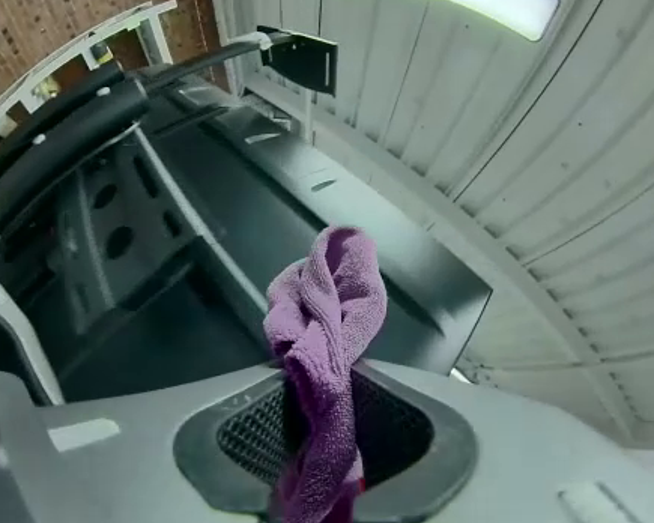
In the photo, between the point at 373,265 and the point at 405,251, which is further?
the point at 405,251

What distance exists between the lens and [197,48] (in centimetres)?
139.3

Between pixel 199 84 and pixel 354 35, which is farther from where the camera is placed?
pixel 354 35

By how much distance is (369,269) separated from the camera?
0.119m

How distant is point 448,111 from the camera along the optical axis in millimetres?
1084

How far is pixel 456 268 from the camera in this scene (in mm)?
286

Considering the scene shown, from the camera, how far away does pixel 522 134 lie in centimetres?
86.3

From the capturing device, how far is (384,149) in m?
1.640

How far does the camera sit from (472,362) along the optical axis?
2.759 metres

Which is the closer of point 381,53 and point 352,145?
point 381,53

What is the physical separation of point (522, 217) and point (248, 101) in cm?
266.6

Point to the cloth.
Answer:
(327, 349)

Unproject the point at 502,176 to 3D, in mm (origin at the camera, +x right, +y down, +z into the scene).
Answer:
(1054, -493, 1104)

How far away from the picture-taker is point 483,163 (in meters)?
1.146

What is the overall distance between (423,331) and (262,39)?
0.502 meters

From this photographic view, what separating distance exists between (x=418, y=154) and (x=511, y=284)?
1153 millimetres

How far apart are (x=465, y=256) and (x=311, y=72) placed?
5.356 ft

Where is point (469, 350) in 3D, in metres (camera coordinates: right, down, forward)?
(1.857, 1.197, 2.621)
